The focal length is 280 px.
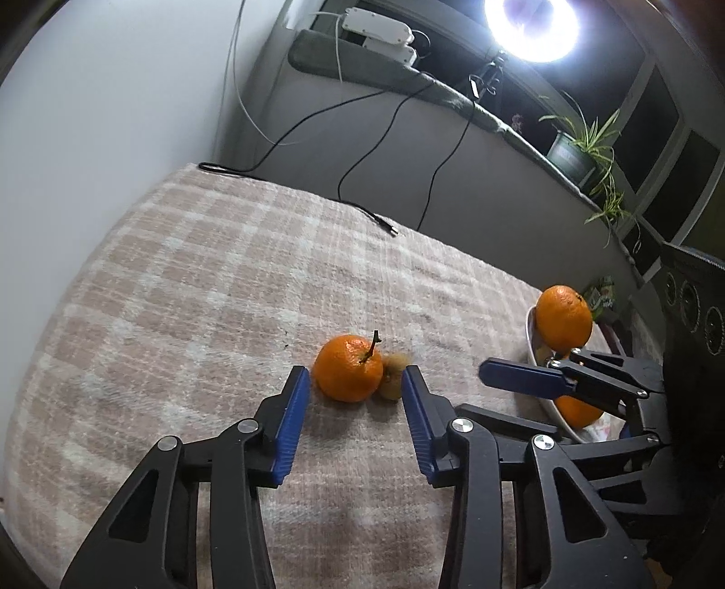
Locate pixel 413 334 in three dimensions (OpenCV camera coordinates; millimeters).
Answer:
(43, 25, 210)

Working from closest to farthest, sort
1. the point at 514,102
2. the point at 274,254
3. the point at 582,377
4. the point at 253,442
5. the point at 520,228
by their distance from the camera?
the point at 253,442, the point at 582,377, the point at 274,254, the point at 520,228, the point at 514,102

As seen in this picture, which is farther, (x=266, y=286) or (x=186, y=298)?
(x=266, y=286)

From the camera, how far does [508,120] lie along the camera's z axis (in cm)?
98.4

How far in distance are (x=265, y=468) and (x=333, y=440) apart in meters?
0.076

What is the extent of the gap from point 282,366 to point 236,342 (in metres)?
0.030

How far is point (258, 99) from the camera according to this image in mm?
391

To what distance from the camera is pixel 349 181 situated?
52.9 cm

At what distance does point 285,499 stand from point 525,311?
0.349 m

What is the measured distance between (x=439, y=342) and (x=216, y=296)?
0.168 meters

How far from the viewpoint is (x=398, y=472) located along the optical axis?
0.133 m

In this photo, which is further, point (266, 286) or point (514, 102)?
point (514, 102)

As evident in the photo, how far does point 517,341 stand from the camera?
27.0 centimetres

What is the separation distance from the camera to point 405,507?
0.392 feet

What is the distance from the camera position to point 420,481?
133mm

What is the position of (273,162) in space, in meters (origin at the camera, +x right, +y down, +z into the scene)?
(-0.166, -0.274, 0.485)

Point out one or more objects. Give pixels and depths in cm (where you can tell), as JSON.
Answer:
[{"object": "beige checked cloth", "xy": [226, 316], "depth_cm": 15.5}, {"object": "white flowered plate", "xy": [555, 405]}, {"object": "bright ring lamp", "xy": [532, 26]}, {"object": "brown kiwi", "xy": [392, 378], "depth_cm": 15.7}, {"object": "potted plant", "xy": [575, 149], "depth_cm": 48.9}, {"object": "black cable plug", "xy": [384, 224]}]

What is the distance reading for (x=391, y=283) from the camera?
238mm
